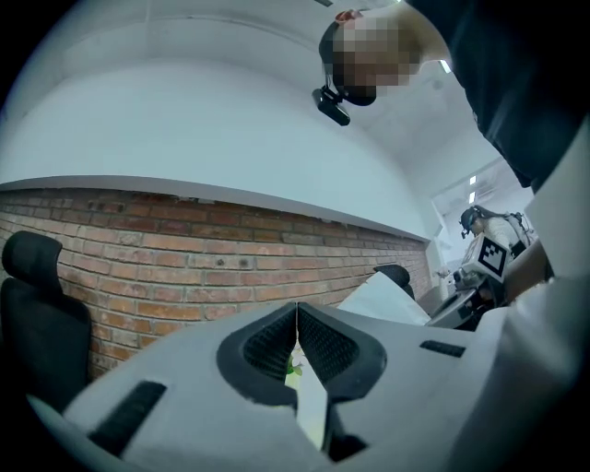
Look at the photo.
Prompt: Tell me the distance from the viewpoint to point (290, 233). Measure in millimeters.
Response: Its depth is about 658 mm.

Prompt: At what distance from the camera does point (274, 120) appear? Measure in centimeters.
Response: Estimated at 70.5 cm.

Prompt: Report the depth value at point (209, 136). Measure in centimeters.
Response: I'd say 45.2 cm.

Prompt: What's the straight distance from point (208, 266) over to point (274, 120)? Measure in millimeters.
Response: roughly 880 mm

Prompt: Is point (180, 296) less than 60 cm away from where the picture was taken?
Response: yes

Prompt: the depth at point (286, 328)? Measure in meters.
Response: 0.090 m, roughly.

